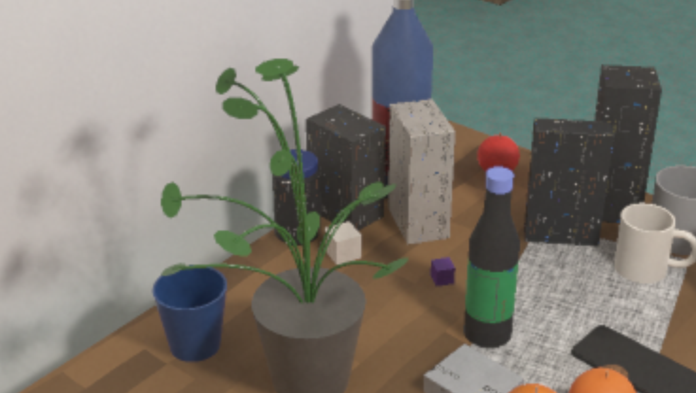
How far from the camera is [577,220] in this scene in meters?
1.46

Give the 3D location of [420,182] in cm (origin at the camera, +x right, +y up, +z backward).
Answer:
(9.9, 1.9, -143.5)

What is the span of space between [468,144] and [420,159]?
1.070 feet

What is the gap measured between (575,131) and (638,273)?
0.672ft

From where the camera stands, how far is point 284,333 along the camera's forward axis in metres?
1.15

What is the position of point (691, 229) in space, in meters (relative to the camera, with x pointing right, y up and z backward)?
(0.468, -0.045, -1.440)

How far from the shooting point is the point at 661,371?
1253mm

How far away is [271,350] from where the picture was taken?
3.871 ft

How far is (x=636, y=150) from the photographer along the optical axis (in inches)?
57.54

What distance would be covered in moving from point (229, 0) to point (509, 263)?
1.728 feet

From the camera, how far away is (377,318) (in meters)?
1.35

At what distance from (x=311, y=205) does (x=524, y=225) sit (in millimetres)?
309

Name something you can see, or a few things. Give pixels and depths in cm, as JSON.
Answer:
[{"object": "box", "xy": [471, 384], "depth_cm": 120.9}, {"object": "mug", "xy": [689, 210], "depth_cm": 142.5}]

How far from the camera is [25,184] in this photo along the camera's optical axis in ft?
4.15

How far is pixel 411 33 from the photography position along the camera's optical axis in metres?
1.46
